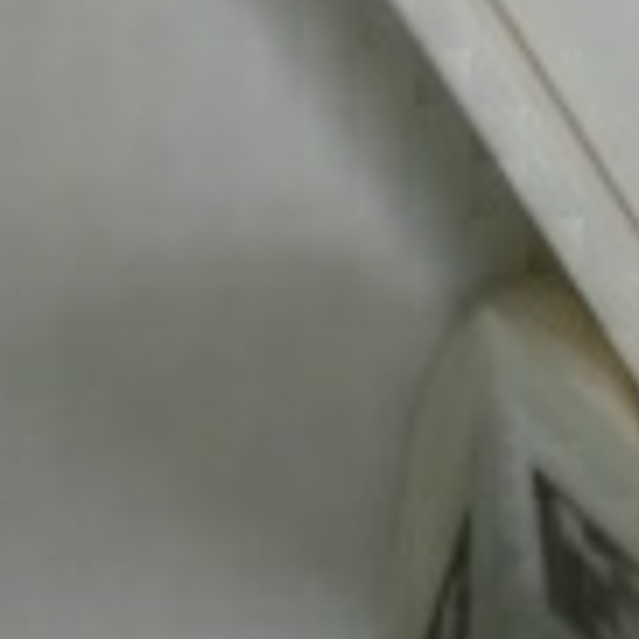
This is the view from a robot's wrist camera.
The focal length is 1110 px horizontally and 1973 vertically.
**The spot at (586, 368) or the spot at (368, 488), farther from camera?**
the spot at (368, 488)

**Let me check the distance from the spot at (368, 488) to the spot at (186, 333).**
2.7 cm

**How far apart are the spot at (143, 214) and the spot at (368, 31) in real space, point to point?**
3.3 cm

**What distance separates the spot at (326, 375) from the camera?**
14.9 cm

